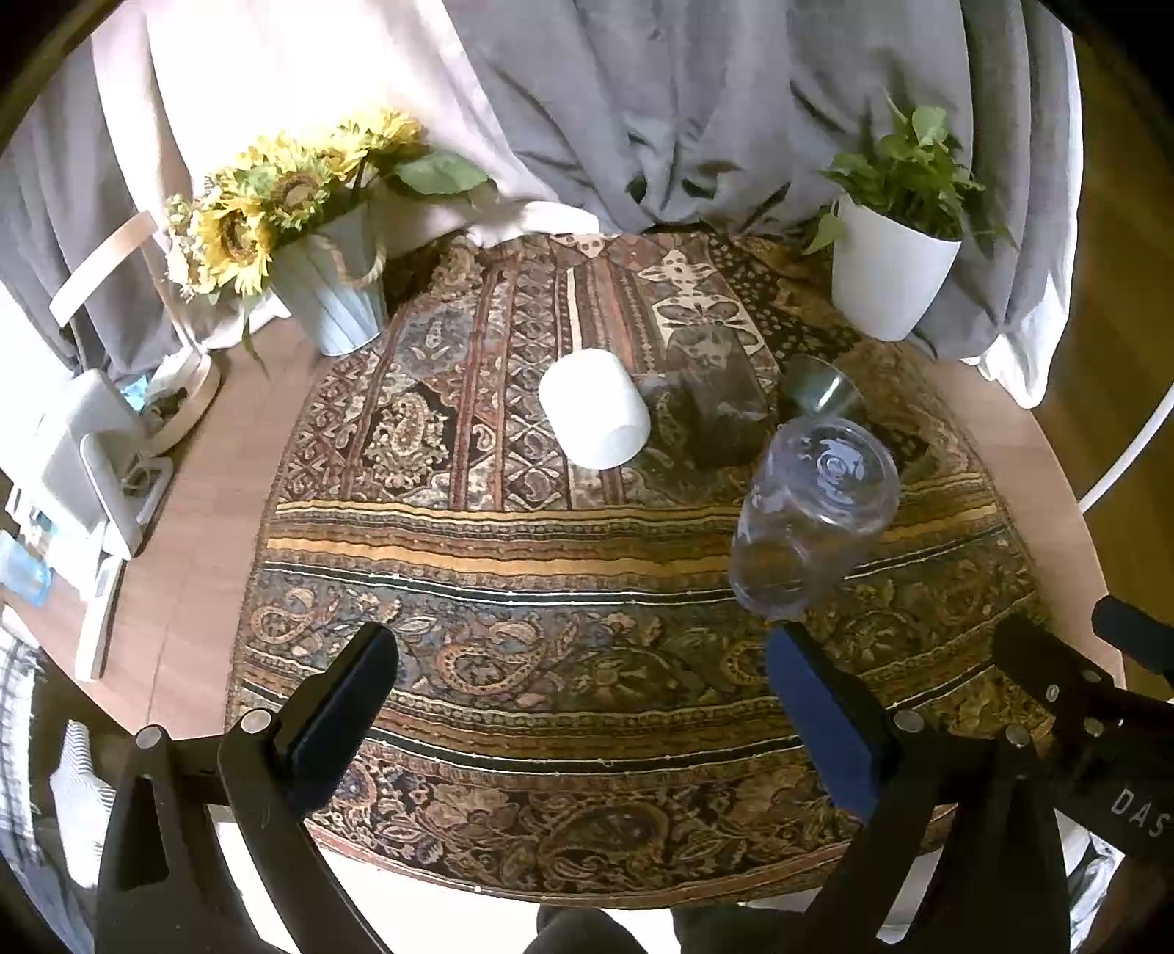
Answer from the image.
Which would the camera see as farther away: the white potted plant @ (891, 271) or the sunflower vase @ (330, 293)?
The sunflower vase.
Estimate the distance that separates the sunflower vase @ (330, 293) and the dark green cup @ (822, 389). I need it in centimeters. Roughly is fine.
Approx. 46 centimeters.
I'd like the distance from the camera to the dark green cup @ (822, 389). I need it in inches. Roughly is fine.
Approx. 11 inches.
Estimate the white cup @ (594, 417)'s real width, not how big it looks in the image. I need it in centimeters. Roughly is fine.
Approx. 6 centimeters.
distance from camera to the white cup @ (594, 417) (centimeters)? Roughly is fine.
Approx. 29 centimeters.
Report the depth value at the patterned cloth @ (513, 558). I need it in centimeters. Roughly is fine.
Approx. 29 centimeters.
